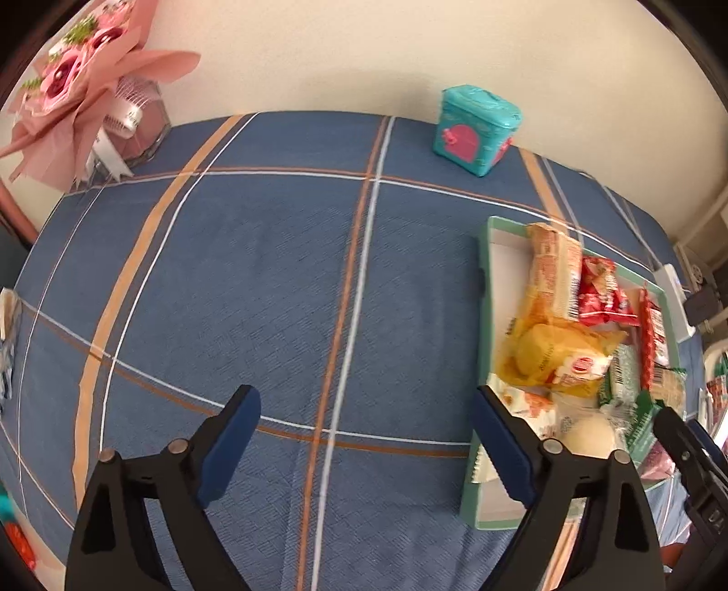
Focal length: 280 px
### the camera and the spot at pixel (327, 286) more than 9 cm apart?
yes

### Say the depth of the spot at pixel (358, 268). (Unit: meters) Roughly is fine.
0.21 m

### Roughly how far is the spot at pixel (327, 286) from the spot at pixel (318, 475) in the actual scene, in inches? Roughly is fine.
5 in

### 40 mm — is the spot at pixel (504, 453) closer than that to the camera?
no

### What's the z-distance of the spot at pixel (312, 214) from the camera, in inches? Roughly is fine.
9 in

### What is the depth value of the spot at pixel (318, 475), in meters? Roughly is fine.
0.15 m

